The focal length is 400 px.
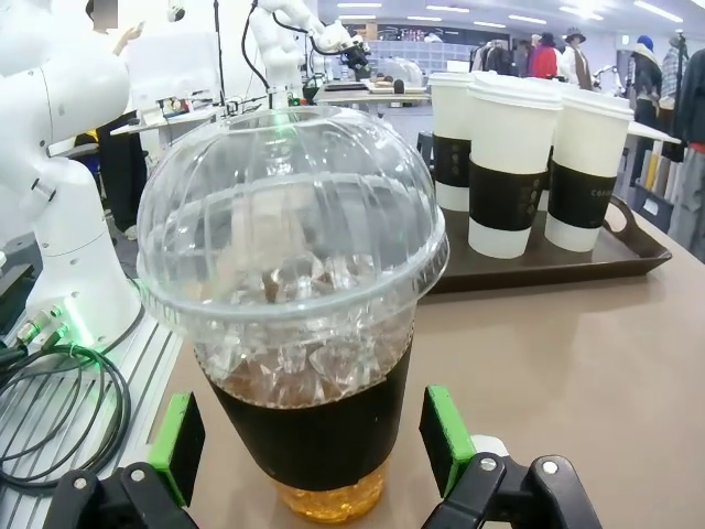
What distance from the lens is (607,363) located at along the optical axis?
0.839 feet

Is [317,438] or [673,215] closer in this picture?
[317,438]

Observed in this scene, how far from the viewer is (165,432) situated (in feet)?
0.35

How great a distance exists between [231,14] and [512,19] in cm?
482.7

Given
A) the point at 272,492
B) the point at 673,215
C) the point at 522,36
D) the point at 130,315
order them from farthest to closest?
1. the point at 522,36
2. the point at 673,215
3. the point at 130,315
4. the point at 272,492

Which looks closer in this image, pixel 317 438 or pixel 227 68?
pixel 317 438

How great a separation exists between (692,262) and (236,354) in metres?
0.54

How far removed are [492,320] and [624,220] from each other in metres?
0.35

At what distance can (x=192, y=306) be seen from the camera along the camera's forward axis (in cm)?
8.3

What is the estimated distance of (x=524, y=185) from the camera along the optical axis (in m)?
0.33

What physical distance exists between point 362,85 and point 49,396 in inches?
92.58

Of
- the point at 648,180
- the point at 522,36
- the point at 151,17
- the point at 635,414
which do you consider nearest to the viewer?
the point at 635,414

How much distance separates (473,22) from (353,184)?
644.4 centimetres

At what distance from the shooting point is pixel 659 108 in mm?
2791

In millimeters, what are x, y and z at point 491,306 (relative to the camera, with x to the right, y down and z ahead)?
(118, 27, 325)

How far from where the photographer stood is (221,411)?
236mm

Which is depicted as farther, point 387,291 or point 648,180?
point 648,180

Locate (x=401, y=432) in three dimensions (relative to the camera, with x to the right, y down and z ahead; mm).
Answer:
(29, 93, 222)

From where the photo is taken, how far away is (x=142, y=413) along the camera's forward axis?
398 mm

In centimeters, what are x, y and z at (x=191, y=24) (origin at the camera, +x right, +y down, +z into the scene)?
(-95.7, -147.6, 189.4)

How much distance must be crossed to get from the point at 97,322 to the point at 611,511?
1.934 ft

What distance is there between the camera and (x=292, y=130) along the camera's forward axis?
0.299ft

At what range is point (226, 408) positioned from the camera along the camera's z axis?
0.12m
